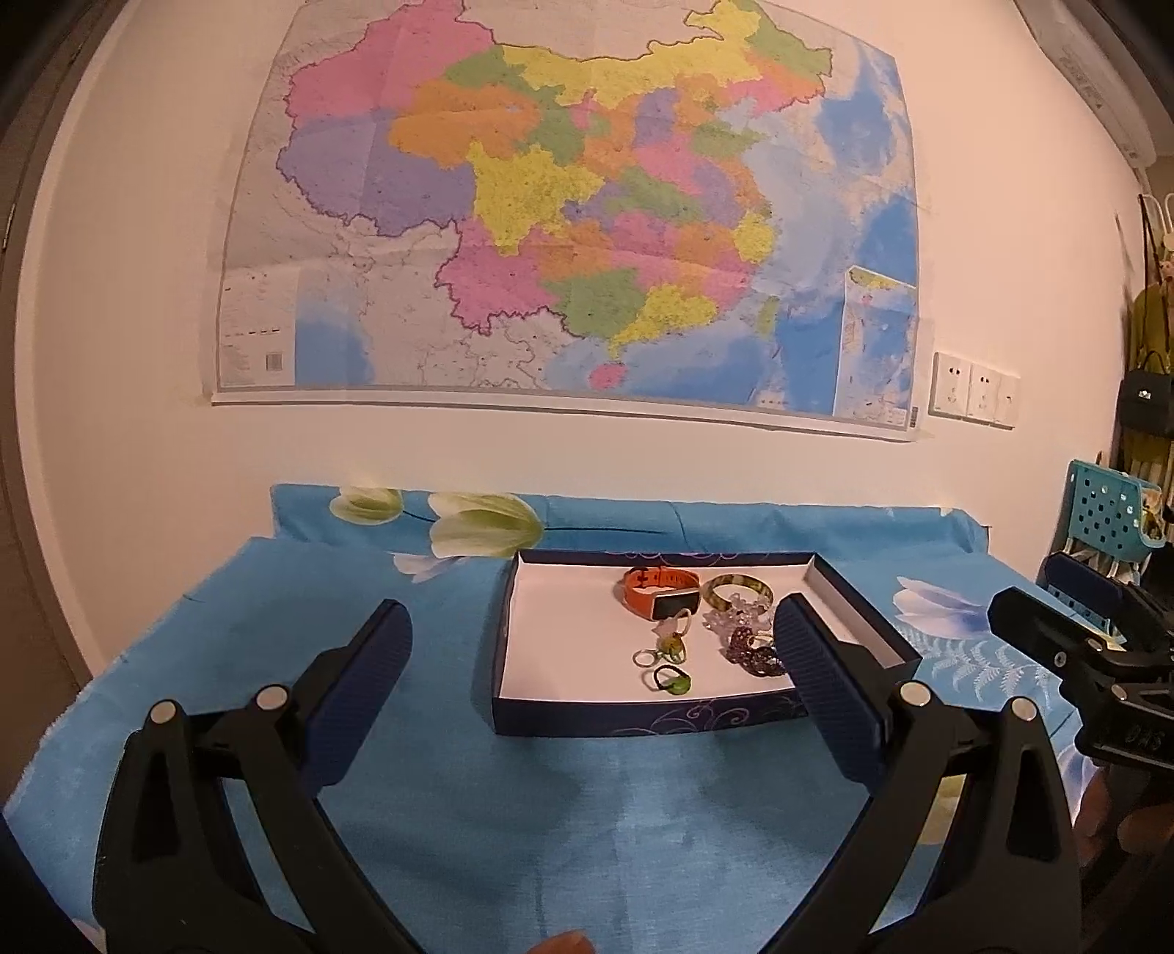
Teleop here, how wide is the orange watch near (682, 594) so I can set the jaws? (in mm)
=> 61 mm
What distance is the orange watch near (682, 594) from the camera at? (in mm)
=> 343 mm
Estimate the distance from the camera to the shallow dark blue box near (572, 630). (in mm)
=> 327 mm
